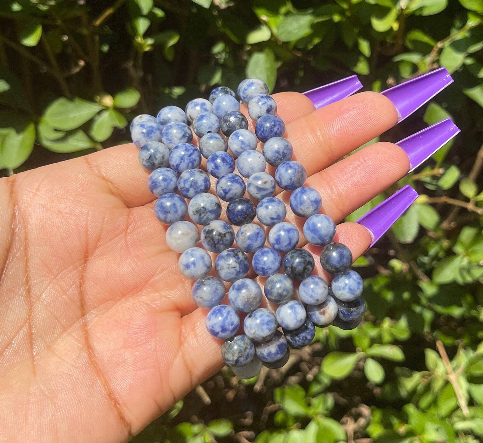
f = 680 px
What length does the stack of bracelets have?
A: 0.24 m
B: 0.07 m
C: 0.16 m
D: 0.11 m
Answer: B: 0.07 m
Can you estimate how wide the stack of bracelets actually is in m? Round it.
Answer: 0.04 m
